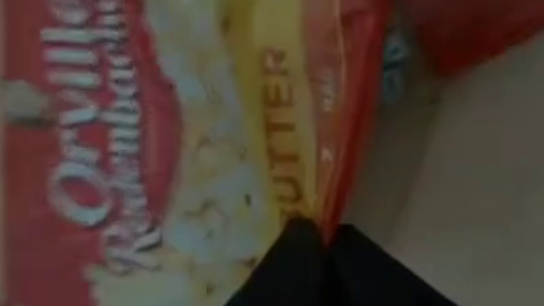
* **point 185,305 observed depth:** 147mm.
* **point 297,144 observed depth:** 118mm.
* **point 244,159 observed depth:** 130mm.
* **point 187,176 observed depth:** 140mm.
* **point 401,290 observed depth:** 76mm.
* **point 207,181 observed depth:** 137mm.
